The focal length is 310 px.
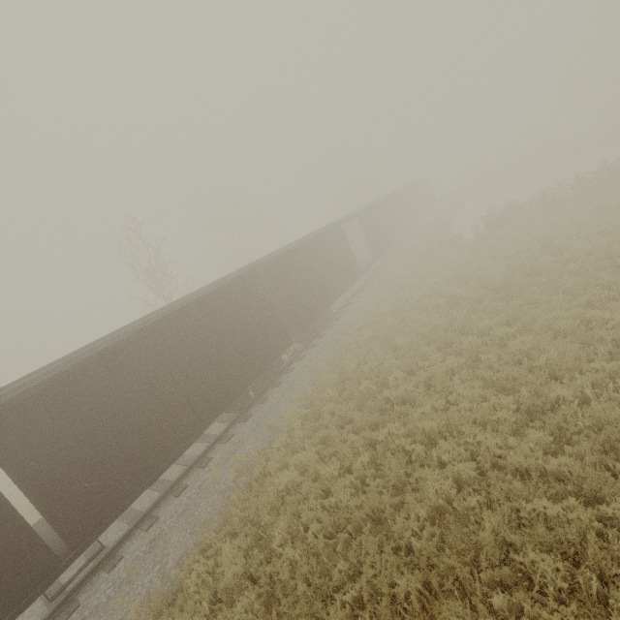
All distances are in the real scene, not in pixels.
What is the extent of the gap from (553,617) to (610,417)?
12.4 ft

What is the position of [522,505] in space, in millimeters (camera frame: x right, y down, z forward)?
(3435, 3153, 5008)

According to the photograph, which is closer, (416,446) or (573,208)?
(416,446)

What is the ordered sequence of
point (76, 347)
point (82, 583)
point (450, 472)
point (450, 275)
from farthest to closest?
point (76, 347) → point (450, 275) → point (82, 583) → point (450, 472)

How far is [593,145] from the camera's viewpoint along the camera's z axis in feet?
113

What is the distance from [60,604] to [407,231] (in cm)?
3234

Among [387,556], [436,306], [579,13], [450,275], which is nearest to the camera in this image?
[387,556]

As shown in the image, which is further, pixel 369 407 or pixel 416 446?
pixel 369 407

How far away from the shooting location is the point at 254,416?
457 inches

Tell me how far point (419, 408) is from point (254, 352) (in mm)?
6465

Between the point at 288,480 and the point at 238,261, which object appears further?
the point at 238,261

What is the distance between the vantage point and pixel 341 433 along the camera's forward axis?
908 cm

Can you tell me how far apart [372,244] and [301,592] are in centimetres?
2074

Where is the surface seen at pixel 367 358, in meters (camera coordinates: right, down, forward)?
(2.31, 1.96, 12.42)

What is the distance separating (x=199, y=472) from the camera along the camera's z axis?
32.1 ft

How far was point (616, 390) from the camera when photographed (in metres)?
6.58

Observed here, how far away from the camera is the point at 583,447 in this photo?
5539 mm

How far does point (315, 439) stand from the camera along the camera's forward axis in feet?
30.5

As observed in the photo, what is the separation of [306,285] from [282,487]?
9.63 metres

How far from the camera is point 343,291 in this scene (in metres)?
18.2

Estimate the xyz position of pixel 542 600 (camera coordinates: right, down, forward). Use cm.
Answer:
(304, 378, 404)

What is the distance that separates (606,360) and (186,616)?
413 inches

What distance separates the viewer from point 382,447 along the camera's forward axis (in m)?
7.70
